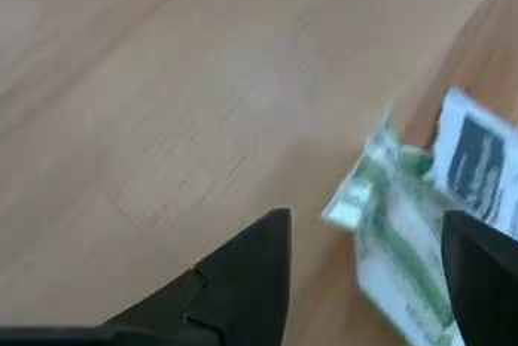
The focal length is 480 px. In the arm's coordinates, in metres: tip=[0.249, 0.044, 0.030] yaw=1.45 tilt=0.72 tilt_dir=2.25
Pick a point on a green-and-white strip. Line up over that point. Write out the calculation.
Green-and-white strip: pixel (399, 240)
Where the gripper would land: (304, 235)
Gap right in the image ≈ 0.029 m
Gap up in the image ≈ -0.001 m
Image right, in the arm's axes = (cos(yaw), sin(yaw)) = (cos(1.45), sin(1.45)) = (0.121, 0.993)
Image up, in the arm's axes = (-sin(yaw), cos(yaw)) = (-0.993, 0.121)
Move = gap right × image right + gap up × image up = 0.029 × (0.121, 0.993) + (-0.001) × (-0.993, 0.121) = (0.005, 0.029) m
Target = tip + move = (0.249, 0.044) + (0.005, 0.029) = (0.254, 0.073) m
Length of the move = √(0.005² + 0.029²) = 0.029 m
Lined up to begin with (within 0.02 m)? 0.029 ≥ 0.02, so no
